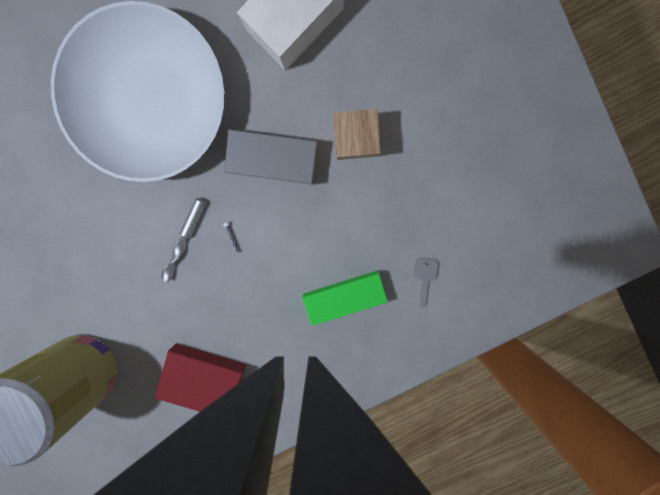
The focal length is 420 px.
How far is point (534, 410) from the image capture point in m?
0.647

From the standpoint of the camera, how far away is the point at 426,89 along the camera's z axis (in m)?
0.401

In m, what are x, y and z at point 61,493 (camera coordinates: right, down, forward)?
(-0.292, 0.267, 0.461)

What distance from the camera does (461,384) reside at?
1353 millimetres

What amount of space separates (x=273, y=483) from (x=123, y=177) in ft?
4.348

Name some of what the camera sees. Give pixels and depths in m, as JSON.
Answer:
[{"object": "block", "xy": [344, 298], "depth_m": 0.410}, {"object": "key", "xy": [425, 275], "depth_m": 0.422}, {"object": "bolt", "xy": [231, 236], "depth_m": 0.417}, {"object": "box", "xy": [196, 377], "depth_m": 0.417}]

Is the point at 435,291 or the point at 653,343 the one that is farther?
the point at 653,343

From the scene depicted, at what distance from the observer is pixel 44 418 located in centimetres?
33.1

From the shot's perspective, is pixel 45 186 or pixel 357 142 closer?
pixel 357 142

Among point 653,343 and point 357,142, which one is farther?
point 653,343

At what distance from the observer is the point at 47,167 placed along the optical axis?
0.414m

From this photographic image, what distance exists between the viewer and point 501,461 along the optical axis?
138.7 cm

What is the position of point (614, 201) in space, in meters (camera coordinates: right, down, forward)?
(0.277, -0.045, 0.414)

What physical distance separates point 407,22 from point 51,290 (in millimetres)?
438

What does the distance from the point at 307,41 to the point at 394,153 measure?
0.129 m

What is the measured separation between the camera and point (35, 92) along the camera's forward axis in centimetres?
40.4

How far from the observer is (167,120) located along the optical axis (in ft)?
1.321

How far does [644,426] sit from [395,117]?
5.000 ft
